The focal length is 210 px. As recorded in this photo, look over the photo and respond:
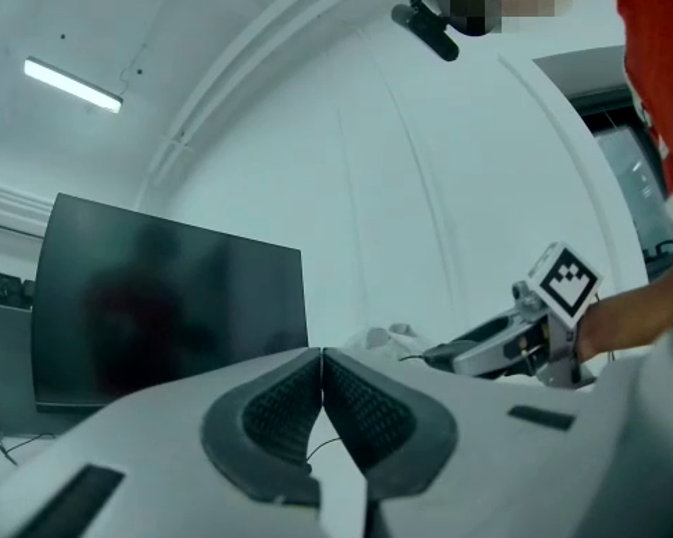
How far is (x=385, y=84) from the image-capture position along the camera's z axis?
2.628 ft

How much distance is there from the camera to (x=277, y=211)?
3.614ft

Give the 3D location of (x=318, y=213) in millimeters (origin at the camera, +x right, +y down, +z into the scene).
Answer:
(-82, -252, 937)

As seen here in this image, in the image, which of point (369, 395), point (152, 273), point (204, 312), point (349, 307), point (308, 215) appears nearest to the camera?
point (369, 395)

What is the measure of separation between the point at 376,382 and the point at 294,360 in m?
0.040

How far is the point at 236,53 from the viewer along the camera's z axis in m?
1.009

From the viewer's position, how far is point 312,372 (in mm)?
101

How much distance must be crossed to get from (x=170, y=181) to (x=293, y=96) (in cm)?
267.8

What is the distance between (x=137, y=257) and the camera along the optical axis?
0.955 feet

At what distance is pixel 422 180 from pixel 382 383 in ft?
2.531

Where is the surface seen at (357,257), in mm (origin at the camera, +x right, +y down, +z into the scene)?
(81, -45, 807)

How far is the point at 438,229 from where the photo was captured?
2.148 feet

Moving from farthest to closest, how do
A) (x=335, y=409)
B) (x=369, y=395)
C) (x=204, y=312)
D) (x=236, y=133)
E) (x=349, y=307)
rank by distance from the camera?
(x=236, y=133)
(x=349, y=307)
(x=204, y=312)
(x=335, y=409)
(x=369, y=395)

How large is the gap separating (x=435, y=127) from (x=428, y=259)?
515 mm

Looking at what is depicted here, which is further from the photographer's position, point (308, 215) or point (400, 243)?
point (308, 215)

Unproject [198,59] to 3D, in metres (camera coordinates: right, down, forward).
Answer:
(-1.405, -2.156, 1.255)

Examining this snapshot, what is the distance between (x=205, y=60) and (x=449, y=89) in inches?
95.09

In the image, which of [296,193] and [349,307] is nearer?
[349,307]

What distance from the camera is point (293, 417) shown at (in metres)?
0.084

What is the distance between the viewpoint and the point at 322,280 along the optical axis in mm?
886

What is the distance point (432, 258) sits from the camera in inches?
25.92

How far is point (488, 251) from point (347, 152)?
710 millimetres

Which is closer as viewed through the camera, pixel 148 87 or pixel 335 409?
pixel 335 409
